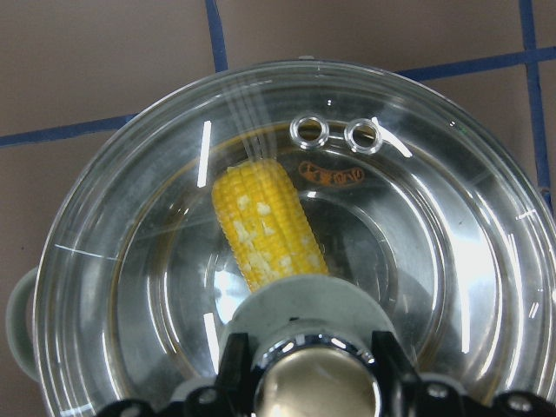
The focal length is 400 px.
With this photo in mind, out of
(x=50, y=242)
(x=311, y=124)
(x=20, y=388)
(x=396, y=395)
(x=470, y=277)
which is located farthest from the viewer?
(x=20, y=388)

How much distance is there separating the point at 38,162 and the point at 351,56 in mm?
259

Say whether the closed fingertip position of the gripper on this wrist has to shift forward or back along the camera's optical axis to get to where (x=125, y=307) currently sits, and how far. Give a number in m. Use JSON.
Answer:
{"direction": "forward", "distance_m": 0.056}

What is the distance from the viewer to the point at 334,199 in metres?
0.268

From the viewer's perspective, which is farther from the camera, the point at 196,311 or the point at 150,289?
the point at 196,311

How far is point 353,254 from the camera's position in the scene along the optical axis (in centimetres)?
27.8

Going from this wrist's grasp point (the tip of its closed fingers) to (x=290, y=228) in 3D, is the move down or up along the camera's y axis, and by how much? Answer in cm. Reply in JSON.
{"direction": "up", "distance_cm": 4.6}

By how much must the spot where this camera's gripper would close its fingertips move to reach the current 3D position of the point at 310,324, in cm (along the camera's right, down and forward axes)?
(-0.1, -1.9, -2.4)

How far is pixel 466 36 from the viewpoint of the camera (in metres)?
0.311

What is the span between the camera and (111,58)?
31.4 cm

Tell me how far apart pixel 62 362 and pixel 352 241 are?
182 mm

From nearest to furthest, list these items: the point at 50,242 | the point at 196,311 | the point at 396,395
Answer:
the point at 396,395 → the point at 50,242 → the point at 196,311

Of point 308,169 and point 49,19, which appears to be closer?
point 308,169

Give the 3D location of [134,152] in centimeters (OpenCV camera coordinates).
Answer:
(-6.8, -2.6, 18.9)

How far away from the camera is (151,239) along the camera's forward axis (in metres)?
0.224

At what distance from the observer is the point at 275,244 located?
8.94 inches

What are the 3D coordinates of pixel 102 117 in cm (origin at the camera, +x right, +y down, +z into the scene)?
(-13.9, -7.1, 31.7)

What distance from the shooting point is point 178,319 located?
0.255 metres

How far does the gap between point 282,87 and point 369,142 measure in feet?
0.180

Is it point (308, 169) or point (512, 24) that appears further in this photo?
point (512, 24)

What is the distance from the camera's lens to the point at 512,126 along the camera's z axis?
31.6 cm

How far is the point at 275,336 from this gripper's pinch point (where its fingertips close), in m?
0.032

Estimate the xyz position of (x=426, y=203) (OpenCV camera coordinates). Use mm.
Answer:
(86, -3, 235)

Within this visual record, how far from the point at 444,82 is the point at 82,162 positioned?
290mm

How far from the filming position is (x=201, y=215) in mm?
253

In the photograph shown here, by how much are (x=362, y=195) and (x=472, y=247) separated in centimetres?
7.1

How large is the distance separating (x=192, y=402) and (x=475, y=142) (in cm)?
16.4
